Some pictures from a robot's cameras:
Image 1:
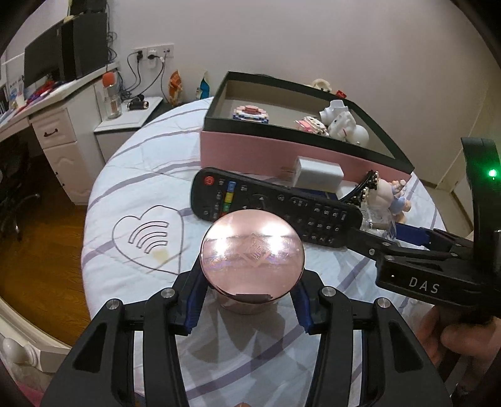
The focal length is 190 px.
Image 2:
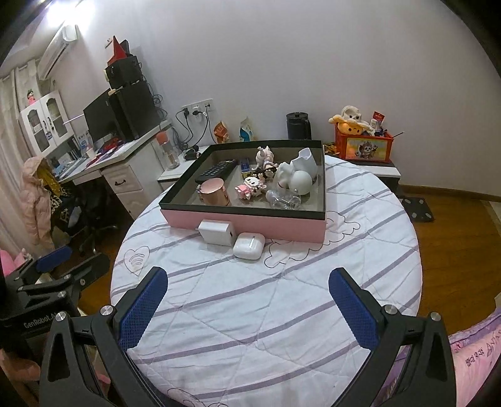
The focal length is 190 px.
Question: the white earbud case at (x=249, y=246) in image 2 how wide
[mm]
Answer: 43 millimetres wide.

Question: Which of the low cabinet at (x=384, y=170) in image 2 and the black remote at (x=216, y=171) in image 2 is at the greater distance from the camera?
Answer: The low cabinet lies farther out.

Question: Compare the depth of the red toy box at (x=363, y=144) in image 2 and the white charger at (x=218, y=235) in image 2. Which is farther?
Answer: I think the red toy box.

